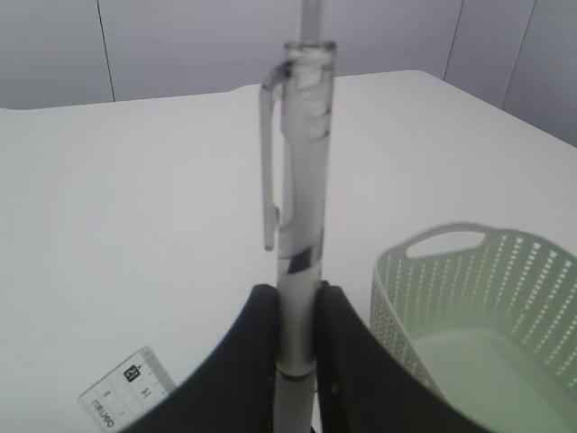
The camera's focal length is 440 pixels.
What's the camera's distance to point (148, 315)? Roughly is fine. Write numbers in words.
Thirty-six centimetres
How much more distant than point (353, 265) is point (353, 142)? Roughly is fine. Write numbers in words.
Twenty-two centimetres
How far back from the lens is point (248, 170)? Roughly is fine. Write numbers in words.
Fifty-seven centimetres
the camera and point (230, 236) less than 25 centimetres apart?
Nope
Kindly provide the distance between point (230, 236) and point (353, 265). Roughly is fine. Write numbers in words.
Thirteen centimetres
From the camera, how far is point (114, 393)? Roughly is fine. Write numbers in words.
Sixteen centimetres
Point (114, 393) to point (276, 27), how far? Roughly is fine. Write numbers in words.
Seventy-eight centimetres
